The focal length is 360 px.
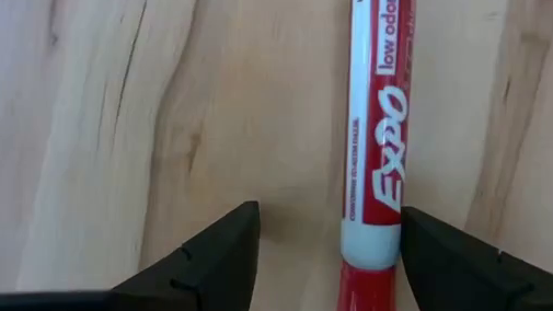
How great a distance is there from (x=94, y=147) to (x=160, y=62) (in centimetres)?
3.1

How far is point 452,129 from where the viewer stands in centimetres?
10.3

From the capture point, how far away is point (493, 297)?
0.060 meters

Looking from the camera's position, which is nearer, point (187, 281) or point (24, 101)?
point (187, 281)

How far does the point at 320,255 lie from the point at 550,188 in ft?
0.244

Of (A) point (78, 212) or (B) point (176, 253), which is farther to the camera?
(A) point (78, 212)

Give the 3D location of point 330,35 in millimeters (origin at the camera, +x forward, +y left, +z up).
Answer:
(101, -16, 34)

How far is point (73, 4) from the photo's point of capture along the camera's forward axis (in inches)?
4.01

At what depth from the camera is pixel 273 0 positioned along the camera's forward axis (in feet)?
0.330

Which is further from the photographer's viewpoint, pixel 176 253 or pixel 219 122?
pixel 219 122

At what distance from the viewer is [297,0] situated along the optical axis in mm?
101

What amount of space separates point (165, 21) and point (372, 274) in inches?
3.52

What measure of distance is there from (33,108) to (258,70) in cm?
6.5

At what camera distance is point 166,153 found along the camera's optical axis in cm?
10.5

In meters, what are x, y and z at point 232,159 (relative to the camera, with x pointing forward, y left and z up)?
(0.105, 0.013, -0.001)

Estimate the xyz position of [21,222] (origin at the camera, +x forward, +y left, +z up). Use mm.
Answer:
(108, 75, -20)

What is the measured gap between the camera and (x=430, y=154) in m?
0.104

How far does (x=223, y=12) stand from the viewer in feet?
0.332

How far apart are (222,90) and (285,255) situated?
5.2 cm

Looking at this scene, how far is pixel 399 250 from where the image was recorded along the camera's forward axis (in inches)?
3.65

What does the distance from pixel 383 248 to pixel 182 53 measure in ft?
0.252
